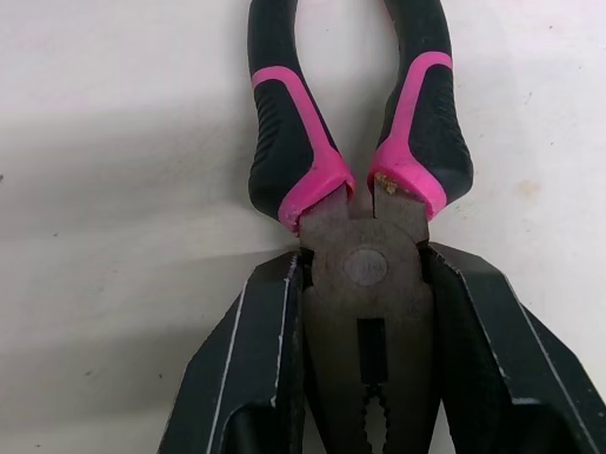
Identify whichever of the point at x=585, y=269 and the point at x=547, y=31 lies farther from the camera. Answer: the point at x=547, y=31
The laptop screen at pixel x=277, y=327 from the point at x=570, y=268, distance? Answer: I can't spot any laptop screen.
